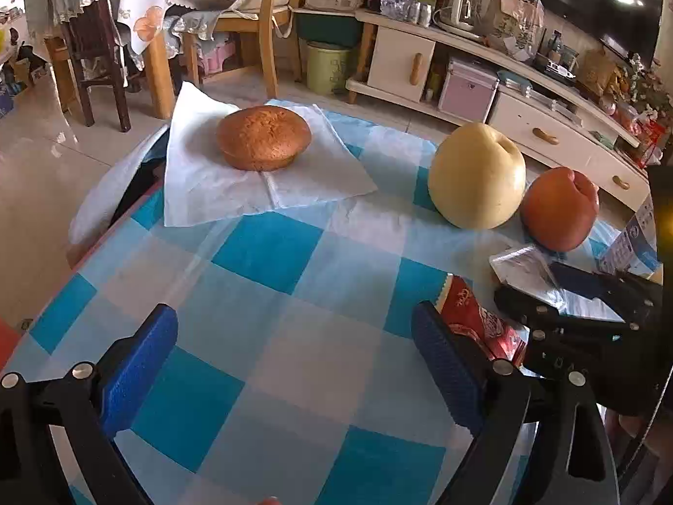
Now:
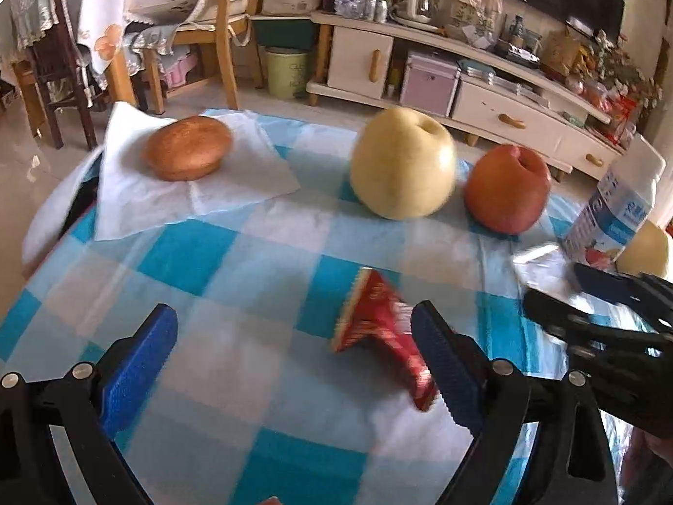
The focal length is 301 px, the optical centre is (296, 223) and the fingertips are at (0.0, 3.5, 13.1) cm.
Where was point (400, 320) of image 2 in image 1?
[485, 325]
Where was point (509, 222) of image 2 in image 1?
[560, 240]
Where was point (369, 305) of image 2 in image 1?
[457, 310]
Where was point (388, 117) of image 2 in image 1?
[472, 132]
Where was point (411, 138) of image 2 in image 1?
[493, 154]
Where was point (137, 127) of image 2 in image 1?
[202, 110]
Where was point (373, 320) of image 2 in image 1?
[462, 324]
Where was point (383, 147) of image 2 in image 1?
[465, 160]
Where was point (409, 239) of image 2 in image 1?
[477, 249]
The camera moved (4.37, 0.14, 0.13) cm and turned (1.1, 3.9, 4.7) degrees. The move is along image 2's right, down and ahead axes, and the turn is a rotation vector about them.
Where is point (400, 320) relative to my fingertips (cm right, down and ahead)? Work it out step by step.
Match in image 1: (485, 325)
Lens distortion: too large to triangulate
Estimated depth ≈ 13.5 cm
Right of the camera ≈ 5.0 cm
Down from the camera ≈ 4.7 cm
Offset = (right, down, depth) − fingertips = (5.0, 4.7, 13.5) − (0.0, 3.5, 13.1) = (5.0, 1.2, 0.4) cm
Would closing now pinch that exact spot? no
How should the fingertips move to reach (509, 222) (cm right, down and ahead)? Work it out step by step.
Match in image 1: (560, 240)
Lens distortion: too large to triangulate
Estimated depth ≈ 19.3 cm
Right of the camera ≈ 16.7 cm
Down from the camera ≈ -0.1 cm
Offset = (right, down, depth) − fingertips = (16.7, -0.1, 19.3) − (0.0, 3.5, 13.1) = (16.7, -3.6, 6.2) cm
Would closing now pinch that exact spot? no
